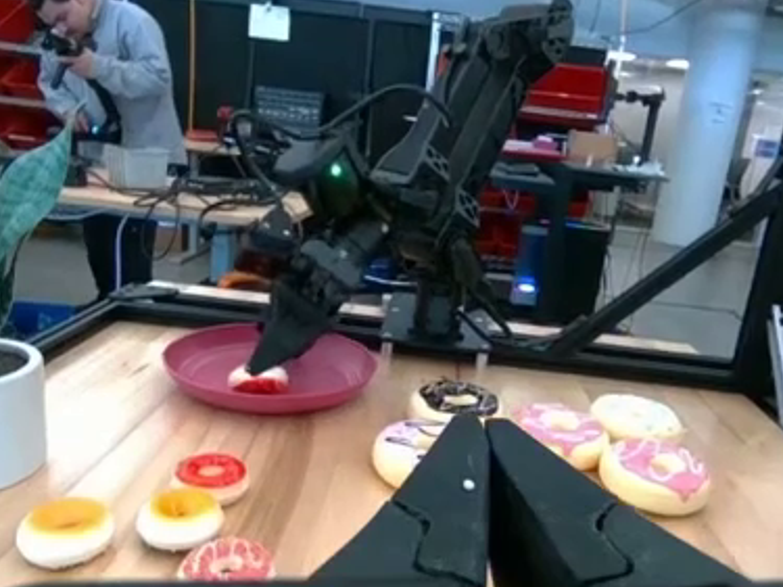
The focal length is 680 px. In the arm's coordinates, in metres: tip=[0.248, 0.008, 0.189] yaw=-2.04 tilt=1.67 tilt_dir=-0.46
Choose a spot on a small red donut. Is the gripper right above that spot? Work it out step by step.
Small red donut: at (230, 560)
Where the gripper would land: below the image
Error right in the image ~ -0.093 m
Error up in the image ~ 0.222 m
Image right, in the arm's axes = (cos(yaw), sin(yaw)) = (cos(-2.04), sin(-2.04)) = (-0.452, -0.892)
Image up, in the arm's axes = (-sin(yaw), cos(yaw)) = (0.892, -0.452)
Move = error right * image right + error up * image up = -0.093 * (-0.452, -0.892) + 0.222 * (0.892, -0.452) = (0.240, -0.017) m
Goal = tip + move = (0.248, 0.008) + (0.240, -0.017) = (0.488, -0.009) m
Distance to move = sqrt(0.240**2 + (-0.017)**2) = 0.241 m
Lined up (within 0.02 m)? 0.241 >= 0.02, so no
